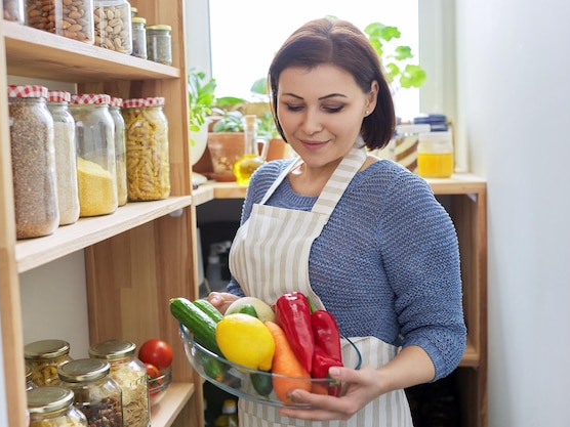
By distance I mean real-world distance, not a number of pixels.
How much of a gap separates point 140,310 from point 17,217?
2.32 ft

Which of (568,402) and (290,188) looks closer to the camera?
(568,402)

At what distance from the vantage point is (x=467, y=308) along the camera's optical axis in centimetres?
201

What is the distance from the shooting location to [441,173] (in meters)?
1.97

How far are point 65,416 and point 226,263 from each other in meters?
1.22

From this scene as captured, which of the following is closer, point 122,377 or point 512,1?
point 122,377

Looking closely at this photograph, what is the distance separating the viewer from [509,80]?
1530mm

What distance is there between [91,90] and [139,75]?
199 millimetres

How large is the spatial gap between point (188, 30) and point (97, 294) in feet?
3.77

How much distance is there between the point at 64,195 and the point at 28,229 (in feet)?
0.46

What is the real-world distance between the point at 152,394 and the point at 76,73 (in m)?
0.62

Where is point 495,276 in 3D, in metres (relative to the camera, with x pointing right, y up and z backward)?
(0.51, -0.15, -1.75)

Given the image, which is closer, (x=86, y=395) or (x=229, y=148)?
(x=86, y=395)

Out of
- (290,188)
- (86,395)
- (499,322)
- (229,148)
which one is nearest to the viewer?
(86,395)

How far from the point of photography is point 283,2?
240 centimetres

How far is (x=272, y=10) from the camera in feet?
7.92

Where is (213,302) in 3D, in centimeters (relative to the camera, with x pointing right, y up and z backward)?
(-13, -16, -130)

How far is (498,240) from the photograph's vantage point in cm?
169

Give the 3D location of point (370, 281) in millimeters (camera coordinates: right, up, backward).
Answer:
(144, -114, -1221)

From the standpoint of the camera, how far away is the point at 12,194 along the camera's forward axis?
0.79 m

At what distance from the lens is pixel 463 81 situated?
7.12ft

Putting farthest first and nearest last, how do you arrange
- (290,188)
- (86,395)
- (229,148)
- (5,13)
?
(229,148) → (290,188) → (86,395) → (5,13)

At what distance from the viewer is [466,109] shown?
2.14 m
